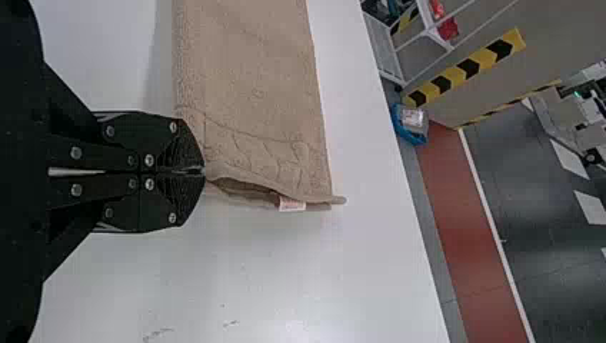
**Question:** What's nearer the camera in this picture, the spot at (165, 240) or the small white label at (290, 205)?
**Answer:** The spot at (165, 240).

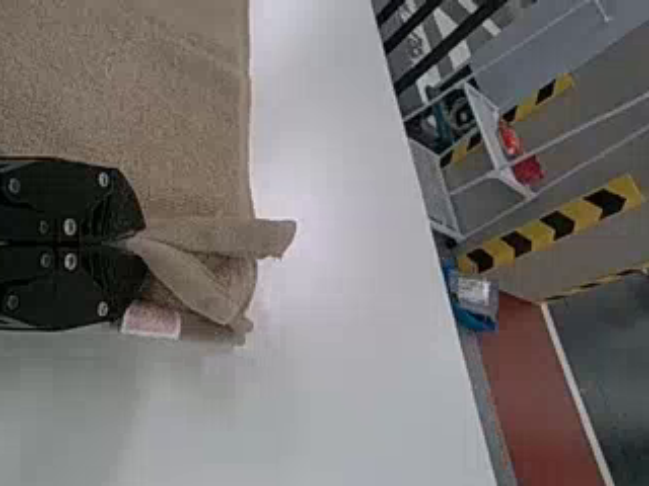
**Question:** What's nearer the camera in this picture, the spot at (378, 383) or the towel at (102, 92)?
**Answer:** The towel at (102, 92).

